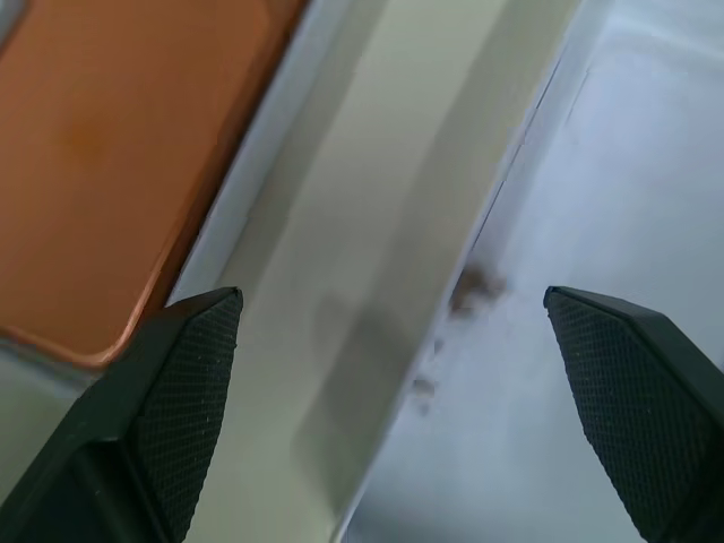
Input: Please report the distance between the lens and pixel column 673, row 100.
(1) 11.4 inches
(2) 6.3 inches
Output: (2) 6.3 inches
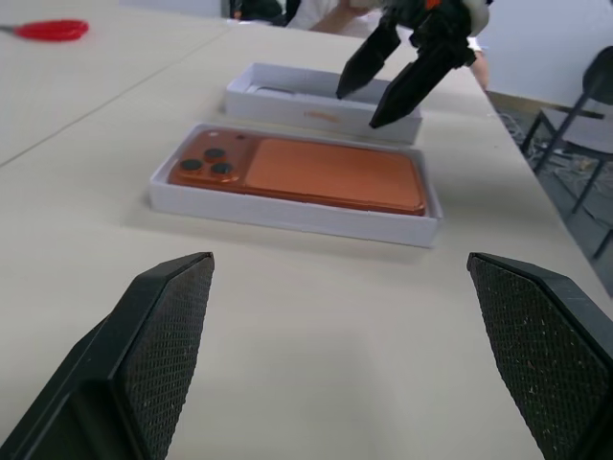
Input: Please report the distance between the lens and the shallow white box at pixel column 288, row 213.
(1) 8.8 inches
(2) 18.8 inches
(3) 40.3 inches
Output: (1) 8.8 inches
